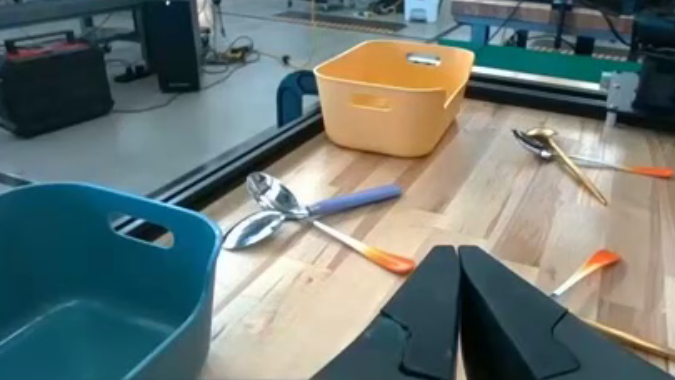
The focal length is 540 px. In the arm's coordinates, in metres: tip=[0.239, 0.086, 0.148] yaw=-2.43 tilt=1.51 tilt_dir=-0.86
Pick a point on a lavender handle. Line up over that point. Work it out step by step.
Lavender handle: at (342, 204)
Where the gripper would land: below the image
Error right in the image ≈ -0.063 m
Error up in the image ≈ 0.319 m
Image right, in the arm's axes = (cos(yaw), sin(yaw)) = (cos(-2.43), sin(-2.43)) = (-0.757, -0.653)
Image up, in the arm's axes = (-sin(yaw), cos(yaw)) = (0.653, -0.757)
Move = error right × image right + error up × image up = -0.063 × (-0.757, -0.653) + 0.319 × (0.653, -0.757) = (0.256, -0.200) m
New position = tip + move = (0.239, 0.086) + (0.256, -0.200) = (0.495, -0.114) m
Distance to move = √(0.256² + (-0.200)²) = 0.325 m
Lined up before moving (within 0.02 m)? 0.325 ≥ 0.02, so no
